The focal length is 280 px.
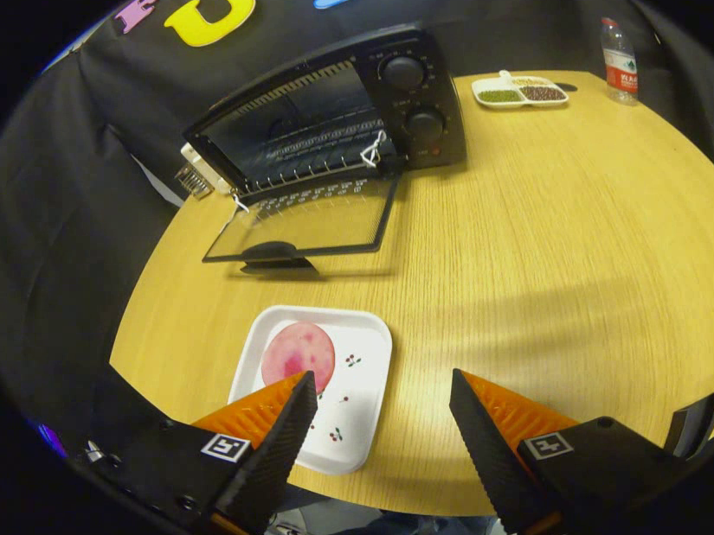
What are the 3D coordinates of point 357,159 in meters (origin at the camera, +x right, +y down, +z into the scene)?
(-0.002, -0.134, 0.281)

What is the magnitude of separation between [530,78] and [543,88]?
2.68 inches

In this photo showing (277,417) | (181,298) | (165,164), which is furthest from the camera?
(165,164)

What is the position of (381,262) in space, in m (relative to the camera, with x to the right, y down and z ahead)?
(0.021, -0.005, 0.248)

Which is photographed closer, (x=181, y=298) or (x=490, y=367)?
(x=490, y=367)

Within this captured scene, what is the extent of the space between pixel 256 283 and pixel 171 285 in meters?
0.25

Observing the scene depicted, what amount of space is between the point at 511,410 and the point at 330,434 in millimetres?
143

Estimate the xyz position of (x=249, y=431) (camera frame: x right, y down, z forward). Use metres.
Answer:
(-0.043, 0.071, 0.082)

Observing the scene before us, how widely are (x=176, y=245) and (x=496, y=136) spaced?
622 mm

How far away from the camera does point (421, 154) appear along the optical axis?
27.4cm

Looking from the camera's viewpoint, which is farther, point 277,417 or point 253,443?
point 277,417

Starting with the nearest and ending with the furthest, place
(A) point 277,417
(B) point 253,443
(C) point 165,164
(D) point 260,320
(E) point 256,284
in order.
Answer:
(B) point 253,443 < (A) point 277,417 < (D) point 260,320 < (E) point 256,284 < (C) point 165,164

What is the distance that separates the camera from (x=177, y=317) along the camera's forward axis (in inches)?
13.94

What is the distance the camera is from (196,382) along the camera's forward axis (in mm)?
267

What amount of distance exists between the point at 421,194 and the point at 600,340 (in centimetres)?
22.8

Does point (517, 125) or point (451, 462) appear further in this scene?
point (517, 125)

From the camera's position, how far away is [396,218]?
27.1 centimetres

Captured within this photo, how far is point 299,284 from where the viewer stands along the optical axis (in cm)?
27.8

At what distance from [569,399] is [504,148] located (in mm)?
301

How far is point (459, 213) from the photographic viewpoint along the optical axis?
24.0 centimetres

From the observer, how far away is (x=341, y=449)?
0.16 metres

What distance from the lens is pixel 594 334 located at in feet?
0.43

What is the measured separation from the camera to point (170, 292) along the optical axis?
0.41 metres
